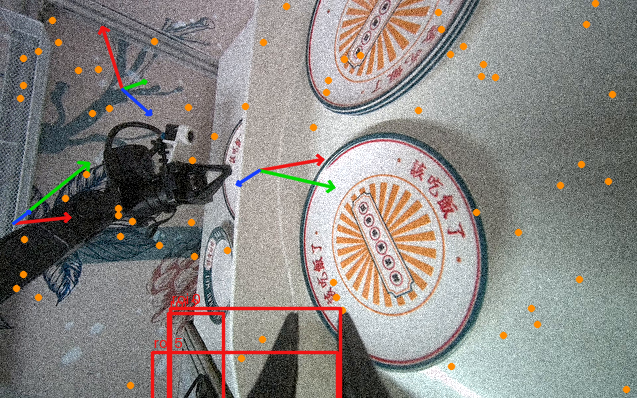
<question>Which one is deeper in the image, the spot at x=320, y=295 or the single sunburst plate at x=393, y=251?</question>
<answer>the spot at x=320, y=295</answer>
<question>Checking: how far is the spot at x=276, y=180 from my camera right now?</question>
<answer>24.9 centimetres</answer>
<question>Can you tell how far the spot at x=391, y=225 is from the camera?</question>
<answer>18.6 centimetres</answer>
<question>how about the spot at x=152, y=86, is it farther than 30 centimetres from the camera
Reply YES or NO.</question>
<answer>YES</answer>
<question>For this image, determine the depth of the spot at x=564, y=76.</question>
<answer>12.4 centimetres</answer>
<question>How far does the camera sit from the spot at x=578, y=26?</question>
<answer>12.1 centimetres</answer>
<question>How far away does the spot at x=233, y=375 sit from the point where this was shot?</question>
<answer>20.4 centimetres</answer>
